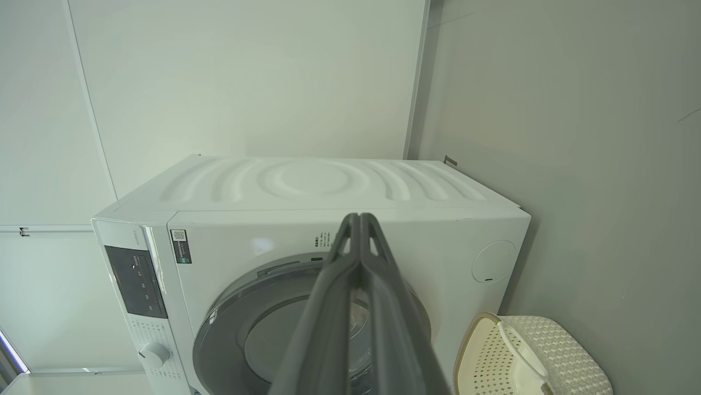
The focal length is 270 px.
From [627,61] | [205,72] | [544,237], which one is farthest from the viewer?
[205,72]

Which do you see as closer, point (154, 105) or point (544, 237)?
point (544, 237)

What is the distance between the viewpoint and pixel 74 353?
119.0cm

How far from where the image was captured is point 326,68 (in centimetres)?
94.7

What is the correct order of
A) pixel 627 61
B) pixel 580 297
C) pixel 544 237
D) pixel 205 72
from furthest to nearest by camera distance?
1. pixel 205 72
2. pixel 544 237
3. pixel 580 297
4. pixel 627 61

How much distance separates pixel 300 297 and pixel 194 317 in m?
0.224

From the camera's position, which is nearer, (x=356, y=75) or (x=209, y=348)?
(x=209, y=348)

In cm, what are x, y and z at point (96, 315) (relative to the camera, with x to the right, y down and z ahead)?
(-111.7, 42.3, 112.7)

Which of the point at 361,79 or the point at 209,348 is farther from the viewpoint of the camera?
the point at 361,79

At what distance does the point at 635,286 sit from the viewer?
1.239 feet

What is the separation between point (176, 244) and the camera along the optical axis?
45.6 centimetres

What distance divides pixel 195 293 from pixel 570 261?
70.3 cm

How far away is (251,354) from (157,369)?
22.0cm

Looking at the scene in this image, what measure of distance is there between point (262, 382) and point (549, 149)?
0.799 metres

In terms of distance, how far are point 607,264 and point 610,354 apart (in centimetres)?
14.2

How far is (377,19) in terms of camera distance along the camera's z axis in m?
0.902

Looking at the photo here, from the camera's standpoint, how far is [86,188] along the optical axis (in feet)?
3.109

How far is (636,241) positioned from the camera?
1.250ft

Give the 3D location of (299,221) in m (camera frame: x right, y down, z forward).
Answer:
(-0.091, 0.006, 0.468)

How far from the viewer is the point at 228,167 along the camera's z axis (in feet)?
2.364

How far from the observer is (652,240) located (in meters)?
0.360

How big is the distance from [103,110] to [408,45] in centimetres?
109.4

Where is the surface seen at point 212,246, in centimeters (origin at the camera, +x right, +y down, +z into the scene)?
(-24.2, 4.8, 46.5)
